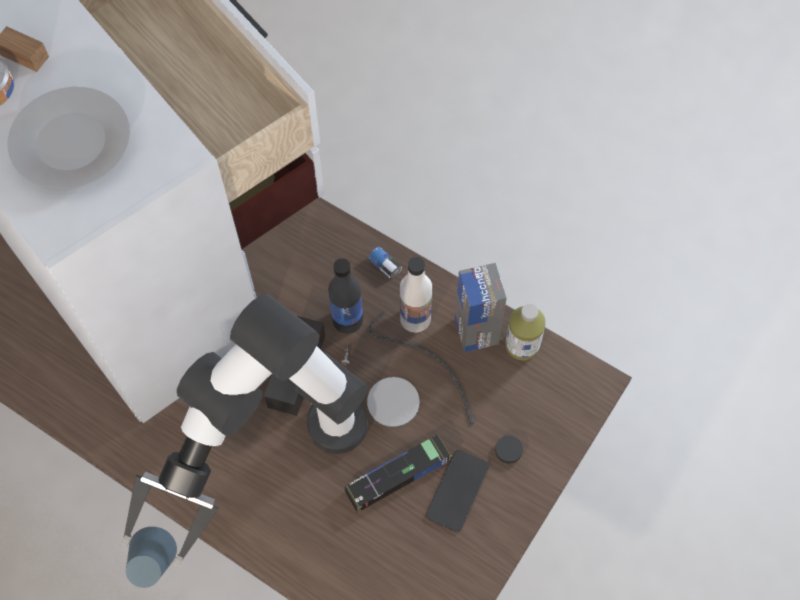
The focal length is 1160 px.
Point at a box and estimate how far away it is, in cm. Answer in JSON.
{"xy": [397, 473], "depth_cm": 210.6}
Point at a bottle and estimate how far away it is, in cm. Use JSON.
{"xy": [525, 332], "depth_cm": 213.7}
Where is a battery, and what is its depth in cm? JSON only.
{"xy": [385, 262], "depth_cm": 229.5}
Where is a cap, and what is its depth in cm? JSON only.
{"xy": [508, 449], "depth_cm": 214.4}
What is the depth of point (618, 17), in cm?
358.2
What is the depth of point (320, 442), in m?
2.132
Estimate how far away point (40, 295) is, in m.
2.303
